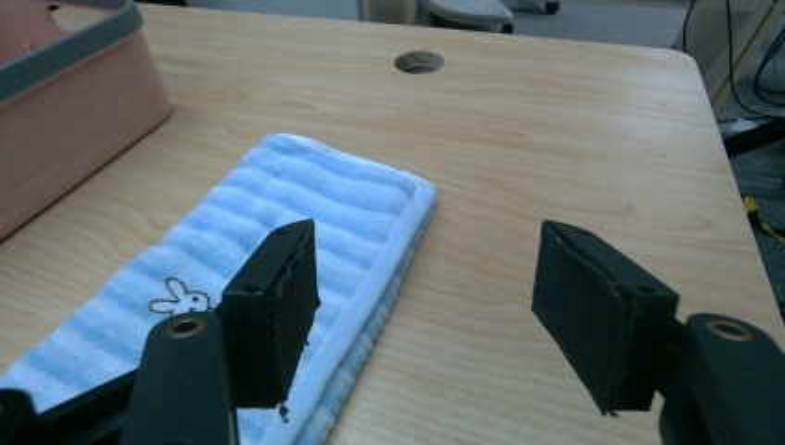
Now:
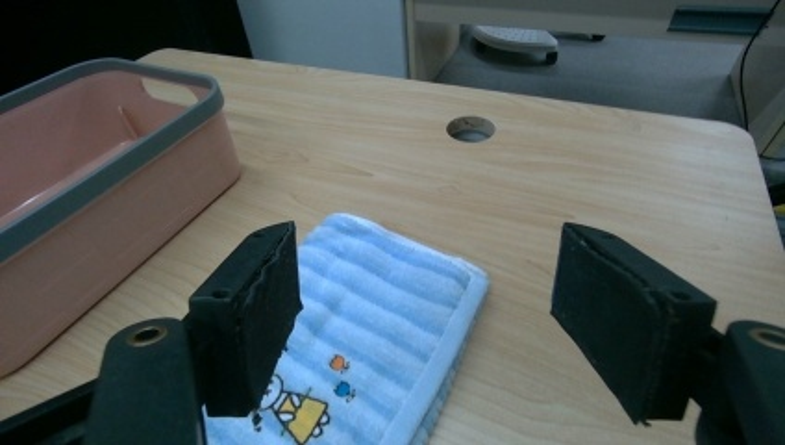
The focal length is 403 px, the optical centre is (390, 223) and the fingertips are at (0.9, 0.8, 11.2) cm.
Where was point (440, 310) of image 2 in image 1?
[384, 218]
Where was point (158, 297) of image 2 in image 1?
[74, 235]
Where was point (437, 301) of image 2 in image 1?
[381, 210]
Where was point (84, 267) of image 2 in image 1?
out of view
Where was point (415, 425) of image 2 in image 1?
[356, 330]
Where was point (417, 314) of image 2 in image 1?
[359, 225]
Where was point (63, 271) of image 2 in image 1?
out of view
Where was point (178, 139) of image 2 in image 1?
[86, 57]
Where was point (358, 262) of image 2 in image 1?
[296, 180]
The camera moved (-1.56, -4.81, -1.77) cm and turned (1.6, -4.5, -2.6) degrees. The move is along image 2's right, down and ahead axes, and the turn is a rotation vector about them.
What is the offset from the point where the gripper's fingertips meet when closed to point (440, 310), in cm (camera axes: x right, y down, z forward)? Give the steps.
Same point in image 1: (384, 218)
Lens distortion: small
Corrected for the turn = (384, 218) rotated by (-1.6, 4.5, 2.6) degrees = (416, 230)
Disparity in y = 230 - 310 = -80 px
Pixels from centre = 230 - 223 = 7 px
Depth = (focal length * move down - pixels from centre * move ahead) / disparity = (403 * (-4.81) - 7 * (-1.77)) / (-80) = (-1938.43 - (-12.39)) / (-80) = -1926.04 / (-80) = 24.1 cm
Right of the camera = (x - centre x) * depth / focal length = (440 - 390) * 24.1 / 403 = 3.0 cm
Down from the camera = (y - centre y) * depth / focal length = (310 - 223) * 24.1 / 403 = 5.2 cm
From the fingertips = (right, down, depth) - fingertips = (3.0, 5.2, 24.1) - (0.9, 0.8, 11.2) = (2.1, 4.4, 12.9) cm
Between the fingers? no
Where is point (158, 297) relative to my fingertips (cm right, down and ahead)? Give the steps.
Same point in image 1: (74, 235)
Lens distortion: small
Corrected for the turn = (74, 235) rotated by (-1.6, 4.5, 2.6) degrees = (122, 232)
Disparity in y = 232 - 297 = -65 px
Pixels from centre = 232 - 223 = 9 px
Depth = (focal length * move down - pixels from centre * move ahead) / disparity = (403 * (-4.81) - 9 * (-1.77)) / (-65) = (-1938.43 - (-15.93)) / (-65) = -1922.5 / (-65) = 29.6 cm
Right of the camera ≈ -17.3 cm
Down from the camera ≈ 5.5 cm
From the fingertips = (right, down, depth) - fingertips = (-17.3, 5.5, 29.6) - (0.9, 0.8, 11.2) = (-18.2, 4.7, 18.4) cm
Between the fingers? no
